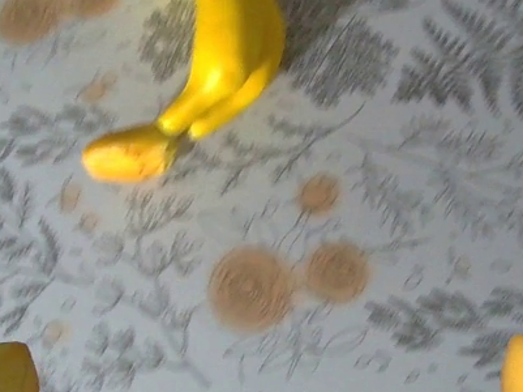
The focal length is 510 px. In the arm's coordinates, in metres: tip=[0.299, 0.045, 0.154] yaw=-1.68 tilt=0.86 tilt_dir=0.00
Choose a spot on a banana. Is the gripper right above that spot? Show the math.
Banana: pixel (213, 28)
Where the gripper would land: (308, 381)
Offset right in the image ≈ -0.032 m
Offset up in the image ≈ 0.141 m
Image right, in the arm's axes = (cos(yaw), sin(yaw)) = (cos(-1.68), sin(-1.68)) = (-0.109, -0.994)
Image up, in the arm's axes = (-sin(yaw), cos(yaw)) = (0.994, -0.109)
Move = offset right × image right + offset up × image up = -0.032 × (-0.109, -0.994) + 0.141 × (0.994, -0.109) = (0.144, 0.016) m
New position = tip + move = (0.299, 0.045) + (0.144, 0.016) = (0.443, 0.061) m
Distance to move = √(0.144² + 0.016²) = 0.145 m
Lined up (within 0.02 m)? 0.145 ≥ 0.02, so no
